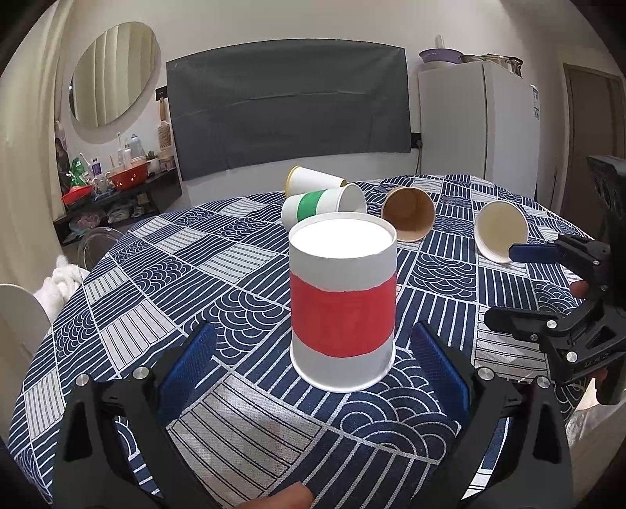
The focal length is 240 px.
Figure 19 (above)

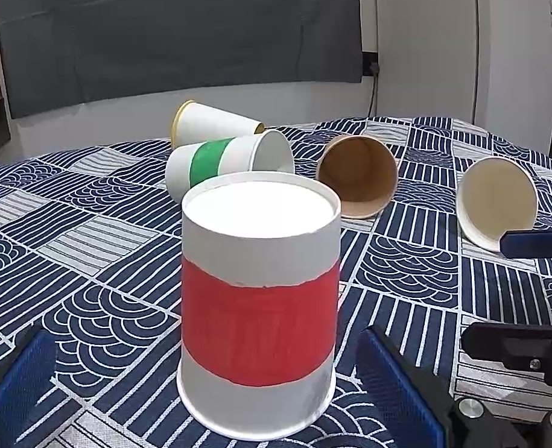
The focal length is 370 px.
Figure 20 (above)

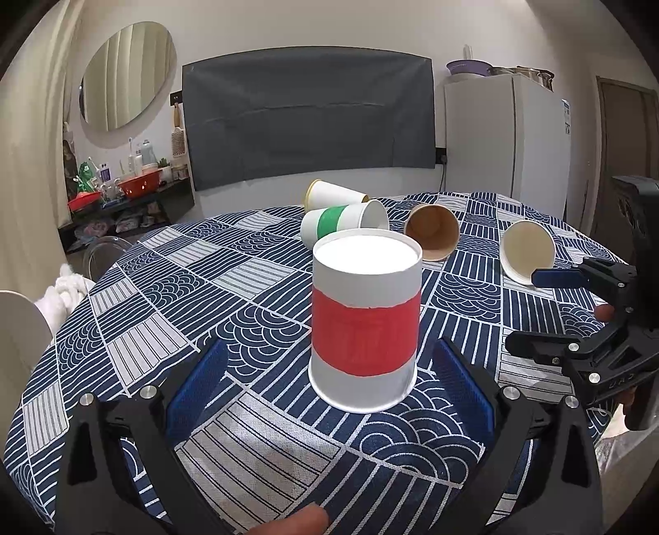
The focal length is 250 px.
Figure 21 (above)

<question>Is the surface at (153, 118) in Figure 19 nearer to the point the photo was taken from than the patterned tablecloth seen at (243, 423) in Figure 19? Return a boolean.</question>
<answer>false</answer>
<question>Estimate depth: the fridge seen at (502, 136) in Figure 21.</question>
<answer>71.7 centimeters</answer>
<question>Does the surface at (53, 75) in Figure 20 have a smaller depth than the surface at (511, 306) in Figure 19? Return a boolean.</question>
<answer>false</answer>
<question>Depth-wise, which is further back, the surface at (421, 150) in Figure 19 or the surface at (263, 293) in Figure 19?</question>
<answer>the surface at (421, 150) in Figure 19</answer>
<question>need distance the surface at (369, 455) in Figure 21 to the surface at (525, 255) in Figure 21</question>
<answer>27.6 centimeters</answer>
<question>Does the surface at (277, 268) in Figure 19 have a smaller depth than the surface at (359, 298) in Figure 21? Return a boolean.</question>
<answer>false</answer>
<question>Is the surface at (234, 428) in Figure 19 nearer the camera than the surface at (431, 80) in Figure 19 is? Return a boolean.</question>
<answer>true</answer>
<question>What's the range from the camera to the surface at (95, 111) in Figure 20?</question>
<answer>96.1 centimeters</answer>
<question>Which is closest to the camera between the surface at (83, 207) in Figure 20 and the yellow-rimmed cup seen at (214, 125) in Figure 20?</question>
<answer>the surface at (83, 207) in Figure 20</answer>
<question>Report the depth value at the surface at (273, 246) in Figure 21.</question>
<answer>35.2 centimeters</answer>
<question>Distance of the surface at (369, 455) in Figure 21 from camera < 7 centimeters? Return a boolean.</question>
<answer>false</answer>
